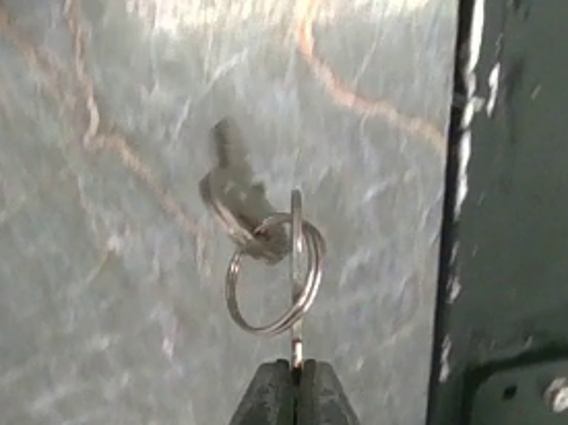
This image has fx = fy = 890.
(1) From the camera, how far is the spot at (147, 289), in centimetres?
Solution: Approx. 28.3 cm.
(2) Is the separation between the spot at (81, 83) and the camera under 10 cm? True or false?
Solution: False.
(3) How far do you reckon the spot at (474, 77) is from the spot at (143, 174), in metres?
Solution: Approx. 0.107 m.
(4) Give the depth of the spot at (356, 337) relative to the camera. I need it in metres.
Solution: Approx. 0.316 m.
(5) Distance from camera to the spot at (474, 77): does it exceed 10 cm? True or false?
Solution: True.
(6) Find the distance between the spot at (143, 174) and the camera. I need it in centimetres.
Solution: Approx. 26.5 cm.
